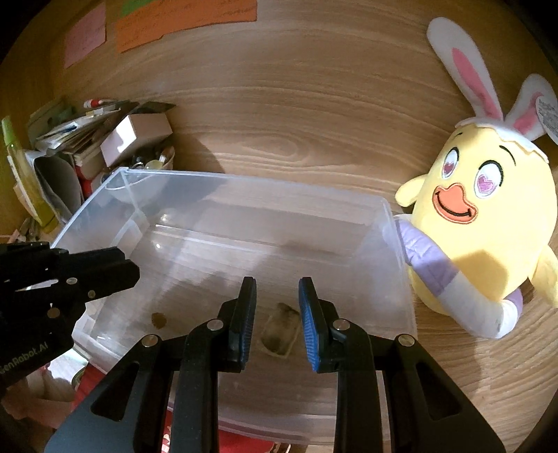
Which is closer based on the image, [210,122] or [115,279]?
[115,279]

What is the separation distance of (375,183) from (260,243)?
0.155m

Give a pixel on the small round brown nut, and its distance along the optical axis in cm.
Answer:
[159,319], 15.4 cm

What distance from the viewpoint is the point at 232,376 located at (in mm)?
127

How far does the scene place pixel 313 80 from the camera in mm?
174

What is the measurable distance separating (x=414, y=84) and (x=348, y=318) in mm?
233

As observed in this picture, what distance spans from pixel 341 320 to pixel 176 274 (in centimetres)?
16.2

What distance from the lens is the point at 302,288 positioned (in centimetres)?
10.9

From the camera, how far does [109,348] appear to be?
4.91 inches

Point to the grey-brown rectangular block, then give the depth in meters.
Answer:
(279,333), 0.141 meters

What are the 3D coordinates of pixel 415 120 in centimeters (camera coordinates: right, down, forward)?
(14.7, -11.7, 16.8)

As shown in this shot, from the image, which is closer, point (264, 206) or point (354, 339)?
point (354, 339)

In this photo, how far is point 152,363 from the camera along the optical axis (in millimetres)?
54

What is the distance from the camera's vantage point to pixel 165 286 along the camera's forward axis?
17.6 centimetres

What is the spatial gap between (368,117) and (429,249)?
147mm

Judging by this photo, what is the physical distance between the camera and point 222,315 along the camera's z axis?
0.291 feet

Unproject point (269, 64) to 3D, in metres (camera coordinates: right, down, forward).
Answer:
(-0.006, -0.169, 0.170)

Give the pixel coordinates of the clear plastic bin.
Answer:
(244,181)

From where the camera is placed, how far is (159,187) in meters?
0.181

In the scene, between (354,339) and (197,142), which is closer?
(354,339)
